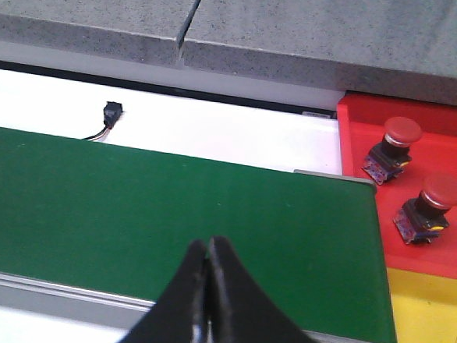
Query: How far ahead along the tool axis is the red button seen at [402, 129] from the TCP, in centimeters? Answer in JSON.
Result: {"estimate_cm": 29.6}
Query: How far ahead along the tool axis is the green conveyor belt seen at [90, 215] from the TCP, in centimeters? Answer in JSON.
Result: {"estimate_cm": 19.4}
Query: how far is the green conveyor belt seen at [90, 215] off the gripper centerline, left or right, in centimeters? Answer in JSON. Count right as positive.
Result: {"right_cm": -10.2}
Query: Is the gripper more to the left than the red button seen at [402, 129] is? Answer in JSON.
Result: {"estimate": true}
